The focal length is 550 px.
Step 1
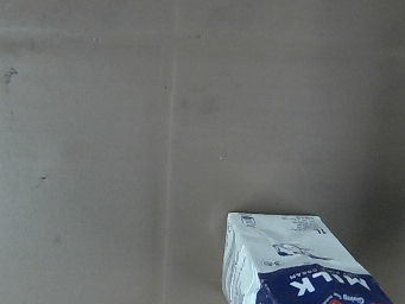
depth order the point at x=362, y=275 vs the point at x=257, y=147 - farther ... point at x=257, y=147
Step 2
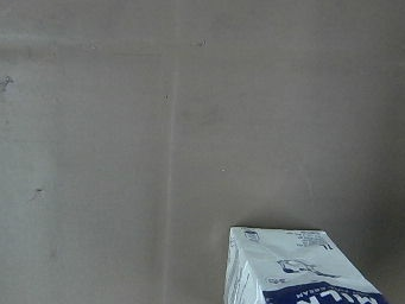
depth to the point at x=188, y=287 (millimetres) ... 434
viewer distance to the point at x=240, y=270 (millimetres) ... 377
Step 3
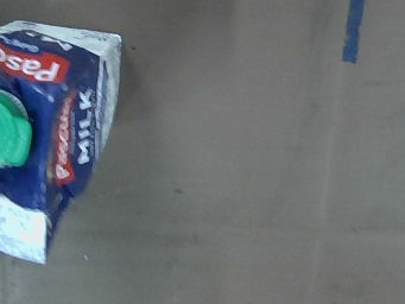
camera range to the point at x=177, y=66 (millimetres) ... 391
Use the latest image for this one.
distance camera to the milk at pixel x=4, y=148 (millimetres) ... 208
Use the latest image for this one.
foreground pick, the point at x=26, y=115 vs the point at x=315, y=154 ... point at x=26, y=115
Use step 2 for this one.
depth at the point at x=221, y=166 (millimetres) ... 417
